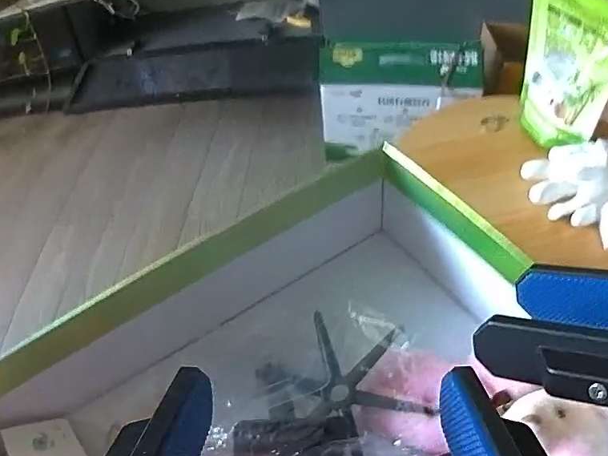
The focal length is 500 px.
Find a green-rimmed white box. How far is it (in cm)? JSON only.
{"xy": [374, 86], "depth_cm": 97.5}
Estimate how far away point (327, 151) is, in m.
1.12
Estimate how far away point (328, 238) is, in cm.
27.7
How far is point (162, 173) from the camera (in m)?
1.17
